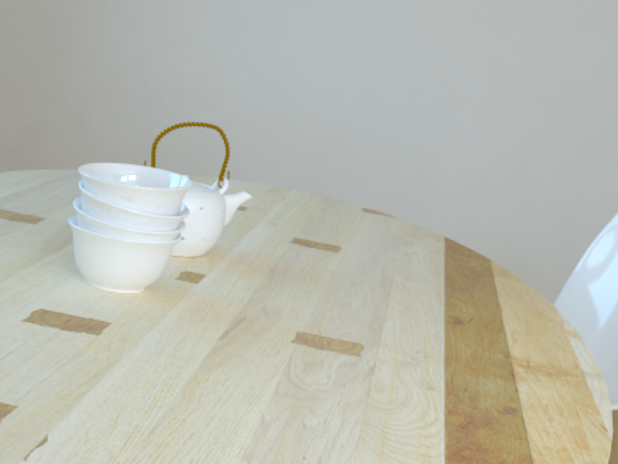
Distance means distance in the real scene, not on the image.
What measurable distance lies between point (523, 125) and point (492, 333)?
330 centimetres

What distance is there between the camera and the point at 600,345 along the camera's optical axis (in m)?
2.64

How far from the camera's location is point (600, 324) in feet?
8.75

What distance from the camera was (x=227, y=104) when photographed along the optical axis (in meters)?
5.07

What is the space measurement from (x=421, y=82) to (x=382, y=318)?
3.34 m

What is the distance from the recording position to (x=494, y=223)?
502cm

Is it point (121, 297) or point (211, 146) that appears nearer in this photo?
point (121, 297)

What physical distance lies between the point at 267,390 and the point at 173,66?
389cm

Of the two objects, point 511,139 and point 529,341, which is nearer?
point 529,341

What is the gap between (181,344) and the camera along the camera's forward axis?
1.44 meters

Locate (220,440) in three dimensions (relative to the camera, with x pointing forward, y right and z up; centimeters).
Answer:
(115, -8, -20)

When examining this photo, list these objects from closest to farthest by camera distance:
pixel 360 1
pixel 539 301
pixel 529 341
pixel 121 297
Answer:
1. pixel 121 297
2. pixel 529 341
3. pixel 539 301
4. pixel 360 1

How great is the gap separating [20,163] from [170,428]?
4.23 m

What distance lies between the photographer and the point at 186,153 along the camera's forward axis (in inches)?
202

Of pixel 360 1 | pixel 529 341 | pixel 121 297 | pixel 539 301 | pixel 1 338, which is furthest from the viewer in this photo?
pixel 360 1

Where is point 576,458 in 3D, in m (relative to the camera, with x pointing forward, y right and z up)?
(1.27, 0.29, -0.25)

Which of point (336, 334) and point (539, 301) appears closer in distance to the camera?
point (336, 334)

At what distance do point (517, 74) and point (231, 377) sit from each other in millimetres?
3783

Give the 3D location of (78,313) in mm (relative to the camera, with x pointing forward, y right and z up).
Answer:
(1490, -281, -100)

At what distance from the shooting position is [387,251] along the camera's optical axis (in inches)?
88.7

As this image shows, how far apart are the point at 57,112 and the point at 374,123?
1.36 meters

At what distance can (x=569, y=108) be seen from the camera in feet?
16.1

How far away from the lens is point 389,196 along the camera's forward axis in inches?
199
